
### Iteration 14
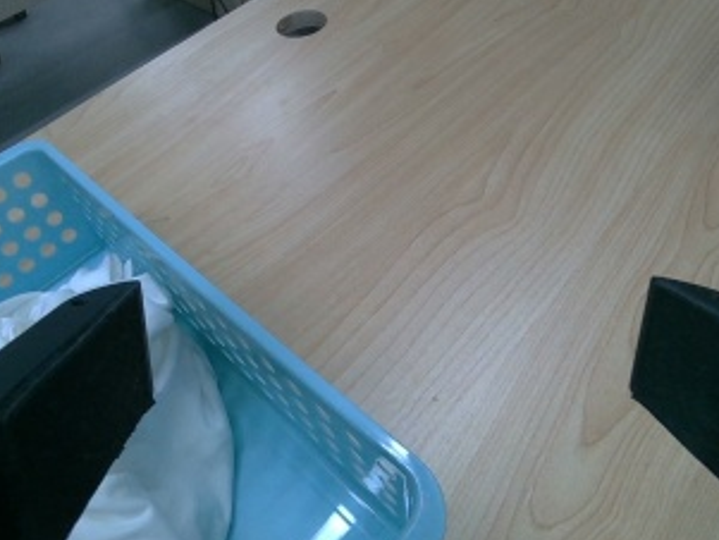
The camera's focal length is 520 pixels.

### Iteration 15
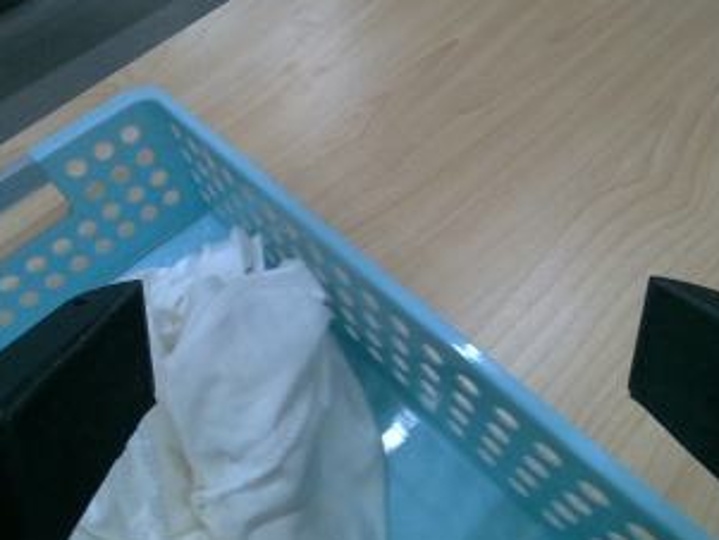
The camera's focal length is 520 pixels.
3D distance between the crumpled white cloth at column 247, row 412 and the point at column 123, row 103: 17 cm
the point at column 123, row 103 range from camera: 24 cm
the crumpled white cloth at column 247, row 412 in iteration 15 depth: 15 cm
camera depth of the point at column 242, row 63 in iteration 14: 46 cm
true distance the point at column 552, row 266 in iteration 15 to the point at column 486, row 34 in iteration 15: 19 cm
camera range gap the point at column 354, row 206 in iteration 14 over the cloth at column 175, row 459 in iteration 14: 12 cm
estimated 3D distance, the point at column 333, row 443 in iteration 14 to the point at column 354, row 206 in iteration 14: 17 cm
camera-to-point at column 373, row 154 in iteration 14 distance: 37 cm
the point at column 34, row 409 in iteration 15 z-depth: 6 cm
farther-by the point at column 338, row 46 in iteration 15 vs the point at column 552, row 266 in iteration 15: 11 cm
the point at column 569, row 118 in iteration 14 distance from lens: 37 cm
